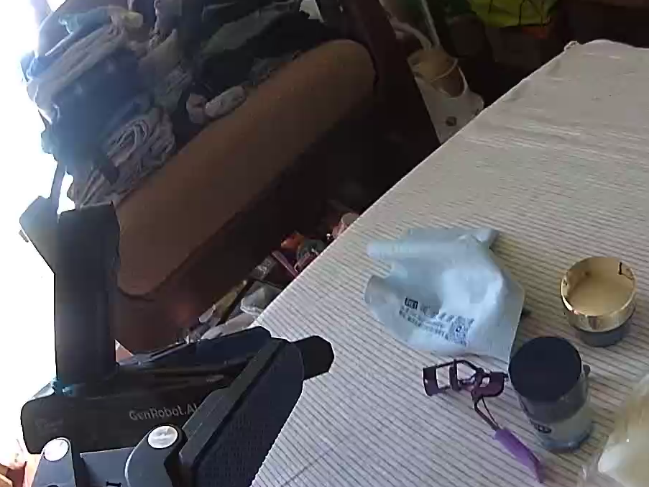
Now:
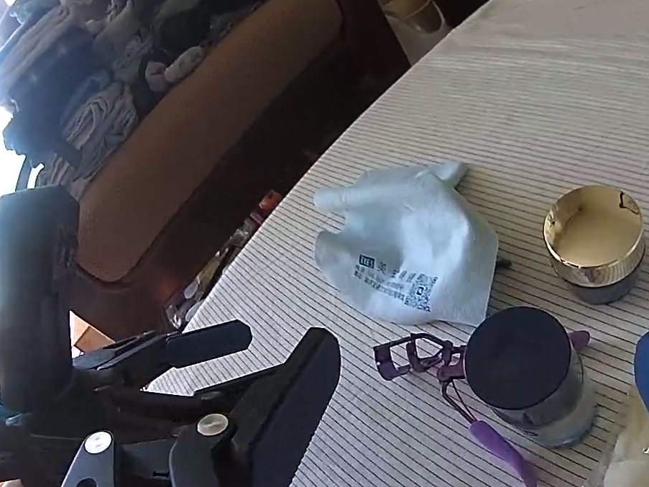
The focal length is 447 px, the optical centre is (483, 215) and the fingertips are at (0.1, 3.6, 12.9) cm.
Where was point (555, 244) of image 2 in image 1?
[567, 298]
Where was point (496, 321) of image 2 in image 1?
[528, 347]
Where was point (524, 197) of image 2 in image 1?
[543, 262]
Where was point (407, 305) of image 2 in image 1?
[447, 340]
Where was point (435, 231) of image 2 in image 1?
[474, 284]
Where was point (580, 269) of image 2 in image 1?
[586, 317]
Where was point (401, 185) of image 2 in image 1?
[444, 244]
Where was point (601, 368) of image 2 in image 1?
[597, 394]
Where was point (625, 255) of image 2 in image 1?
[620, 308]
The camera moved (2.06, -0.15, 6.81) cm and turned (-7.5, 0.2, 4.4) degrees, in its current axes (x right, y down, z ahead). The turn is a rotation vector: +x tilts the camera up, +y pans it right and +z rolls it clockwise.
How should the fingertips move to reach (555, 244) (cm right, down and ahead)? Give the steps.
In image 1: (567, 298)
Lens distortion: too large to triangulate
Depth ~ 19.9 cm
Right of the camera = (x - centre x) * depth / focal length = (555 - 483) * 19.9 / 447 = 3.2 cm
Down from the camera = (y - centre y) * depth / focal length = (244 - 215) * 19.9 / 447 = 1.3 cm
From the fingertips = (right, down, depth) - fingertips = (3.2, 1.3, 19.9) - (0.1, 3.6, 12.9) = (3.1, -2.3, 7.0) cm
Between the fingers? no
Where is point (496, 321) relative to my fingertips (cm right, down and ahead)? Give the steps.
In image 1: (528, 347)
Lens distortion: too large to triangulate
Depth ~ 13.3 cm
Right of the camera = (x - centre x) * depth / focal length = (496 - 483) * 13.3 / 447 = 0.4 cm
Down from the camera = (y - centre y) * depth / focal length = (321 - 215) * 13.3 / 447 = 3.2 cm
From the fingertips = (right, down, depth) - fingertips = (0.4, 3.2, 13.3) - (0.1, 3.6, 12.9) = (0.3, -0.4, 0.4) cm
Between the fingers? yes
